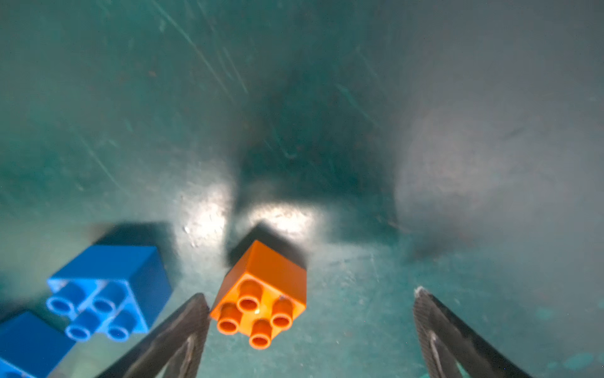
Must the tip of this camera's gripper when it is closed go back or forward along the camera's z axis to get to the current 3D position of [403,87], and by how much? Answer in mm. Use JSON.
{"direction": "back", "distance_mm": 17}

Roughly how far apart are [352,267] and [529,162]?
0.088 m

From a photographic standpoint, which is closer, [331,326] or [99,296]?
[99,296]

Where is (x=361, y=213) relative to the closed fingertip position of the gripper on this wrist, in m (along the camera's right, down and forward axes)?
(0.027, -0.039, 0.003)

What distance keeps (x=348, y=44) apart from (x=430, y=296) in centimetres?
9.8

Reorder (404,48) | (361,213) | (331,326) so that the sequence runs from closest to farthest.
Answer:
(404,48) → (361,213) → (331,326)

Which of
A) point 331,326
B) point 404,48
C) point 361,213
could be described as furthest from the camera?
point 331,326

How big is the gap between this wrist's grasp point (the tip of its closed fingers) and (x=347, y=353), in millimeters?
74

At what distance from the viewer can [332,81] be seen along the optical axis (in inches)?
3.02

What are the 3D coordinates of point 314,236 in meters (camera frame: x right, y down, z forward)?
(0.005, 0.022, 0.103)

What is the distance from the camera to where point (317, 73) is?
76 mm

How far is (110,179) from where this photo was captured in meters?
0.092

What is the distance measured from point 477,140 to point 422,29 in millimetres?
46

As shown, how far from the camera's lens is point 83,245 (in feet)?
0.347

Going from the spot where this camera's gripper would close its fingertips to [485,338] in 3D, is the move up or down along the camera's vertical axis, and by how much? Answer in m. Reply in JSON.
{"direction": "down", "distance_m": 0.039}

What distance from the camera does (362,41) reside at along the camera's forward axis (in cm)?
7.2

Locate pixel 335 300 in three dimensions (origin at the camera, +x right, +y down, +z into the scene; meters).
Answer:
(0.018, 0.060, 0.121)

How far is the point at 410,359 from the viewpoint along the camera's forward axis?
0.469 ft

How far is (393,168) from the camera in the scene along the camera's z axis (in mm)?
90

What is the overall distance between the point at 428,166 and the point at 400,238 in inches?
1.38

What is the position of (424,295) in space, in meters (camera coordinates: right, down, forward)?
(0.053, 0.044, 0.092)

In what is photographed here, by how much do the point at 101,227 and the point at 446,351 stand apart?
0.157 metres

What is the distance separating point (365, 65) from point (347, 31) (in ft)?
0.039

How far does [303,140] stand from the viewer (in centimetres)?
8.5

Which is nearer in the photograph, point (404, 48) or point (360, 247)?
point (404, 48)

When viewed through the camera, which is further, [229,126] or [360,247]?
[360,247]

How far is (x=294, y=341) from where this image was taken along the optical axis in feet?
0.443
